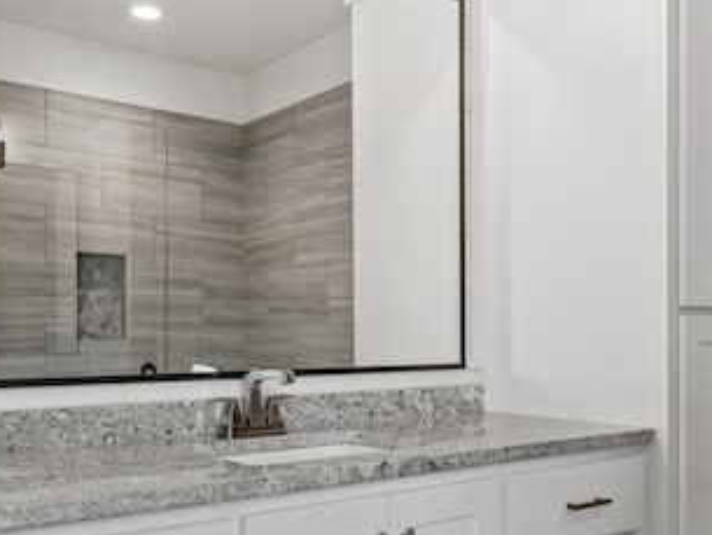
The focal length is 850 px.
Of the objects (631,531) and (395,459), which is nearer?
(395,459)

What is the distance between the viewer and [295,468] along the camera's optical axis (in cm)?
139

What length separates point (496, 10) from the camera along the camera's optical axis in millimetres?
2423

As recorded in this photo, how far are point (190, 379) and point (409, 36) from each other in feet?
3.64

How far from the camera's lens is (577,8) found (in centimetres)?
218

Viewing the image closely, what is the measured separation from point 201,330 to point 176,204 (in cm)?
29

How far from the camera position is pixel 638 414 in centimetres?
195

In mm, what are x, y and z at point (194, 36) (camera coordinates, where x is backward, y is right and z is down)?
(-1977, -366, -519)

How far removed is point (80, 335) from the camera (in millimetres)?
1718

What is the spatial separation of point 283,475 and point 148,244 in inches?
28.1

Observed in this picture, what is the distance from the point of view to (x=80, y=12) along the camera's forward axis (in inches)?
71.4

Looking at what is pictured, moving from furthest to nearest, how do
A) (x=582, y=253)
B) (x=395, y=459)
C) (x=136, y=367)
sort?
1. (x=582, y=253)
2. (x=136, y=367)
3. (x=395, y=459)

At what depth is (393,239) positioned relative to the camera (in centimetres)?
226

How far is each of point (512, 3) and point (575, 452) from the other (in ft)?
4.09

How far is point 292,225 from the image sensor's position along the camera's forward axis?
6.81 feet

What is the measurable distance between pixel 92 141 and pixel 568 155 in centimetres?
115

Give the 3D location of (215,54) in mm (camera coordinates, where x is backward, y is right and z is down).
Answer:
(-2008, -324, -485)

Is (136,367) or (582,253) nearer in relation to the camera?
(136,367)

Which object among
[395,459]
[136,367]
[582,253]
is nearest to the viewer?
[395,459]

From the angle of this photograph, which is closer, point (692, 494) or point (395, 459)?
point (395, 459)

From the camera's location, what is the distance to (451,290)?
235 cm

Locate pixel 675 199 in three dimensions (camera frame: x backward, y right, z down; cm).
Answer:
(-194, 72, -15)

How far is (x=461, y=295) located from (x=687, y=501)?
31.3 inches
